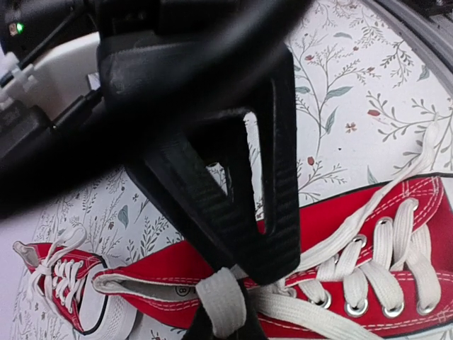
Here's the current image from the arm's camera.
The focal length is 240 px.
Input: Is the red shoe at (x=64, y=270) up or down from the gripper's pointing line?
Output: down
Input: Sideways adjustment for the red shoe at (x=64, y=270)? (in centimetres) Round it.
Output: left: 17
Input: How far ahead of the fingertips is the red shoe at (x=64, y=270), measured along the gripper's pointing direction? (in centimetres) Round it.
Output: 7
